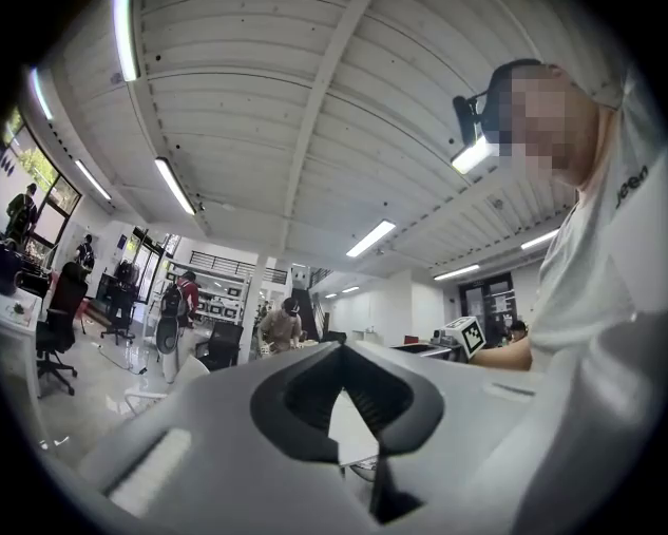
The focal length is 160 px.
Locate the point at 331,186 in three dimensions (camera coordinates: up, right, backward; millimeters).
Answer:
(1099, -32, -2007)

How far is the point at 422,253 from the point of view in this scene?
3.488 m

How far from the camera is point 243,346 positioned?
3.062m

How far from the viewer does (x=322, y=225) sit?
114.76 inches

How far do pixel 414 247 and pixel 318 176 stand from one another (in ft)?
8.348

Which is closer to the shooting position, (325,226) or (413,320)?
(325,226)

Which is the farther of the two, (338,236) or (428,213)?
(338,236)

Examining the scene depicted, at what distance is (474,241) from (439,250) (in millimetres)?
802

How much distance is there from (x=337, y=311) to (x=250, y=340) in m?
3.829

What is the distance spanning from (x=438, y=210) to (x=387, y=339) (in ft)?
12.031

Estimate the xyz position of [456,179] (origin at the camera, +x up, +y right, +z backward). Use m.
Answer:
(1.103, 1.535, -1.543)

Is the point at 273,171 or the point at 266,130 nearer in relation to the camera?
the point at 266,130

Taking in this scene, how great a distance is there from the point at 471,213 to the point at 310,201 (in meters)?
2.597

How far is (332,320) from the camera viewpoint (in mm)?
6416

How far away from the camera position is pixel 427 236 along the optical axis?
2830mm

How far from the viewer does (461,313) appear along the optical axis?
427.7 centimetres

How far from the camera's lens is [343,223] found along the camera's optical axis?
2787mm

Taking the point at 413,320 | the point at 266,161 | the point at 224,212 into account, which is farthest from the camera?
the point at 413,320

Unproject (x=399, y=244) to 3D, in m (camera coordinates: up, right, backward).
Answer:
(0.445, 1.253, -2.896)

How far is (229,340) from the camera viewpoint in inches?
81.64

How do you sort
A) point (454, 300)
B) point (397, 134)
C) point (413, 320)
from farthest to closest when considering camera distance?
point (454, 300) > point (413, 320) > point (397, 134)

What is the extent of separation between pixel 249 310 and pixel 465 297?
6.278 m

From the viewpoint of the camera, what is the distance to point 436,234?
8.932 ft
